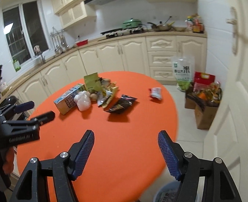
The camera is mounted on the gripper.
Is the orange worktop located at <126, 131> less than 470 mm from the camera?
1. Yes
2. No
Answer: 1. Yes
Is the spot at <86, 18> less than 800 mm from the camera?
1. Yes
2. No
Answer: 2. No
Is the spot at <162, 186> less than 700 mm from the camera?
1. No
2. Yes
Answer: 2. Yes
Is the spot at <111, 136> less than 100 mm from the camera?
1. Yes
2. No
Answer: 2. No
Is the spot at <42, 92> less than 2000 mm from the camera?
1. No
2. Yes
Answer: 2. Yes
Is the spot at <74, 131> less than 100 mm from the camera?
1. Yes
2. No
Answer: 2. No
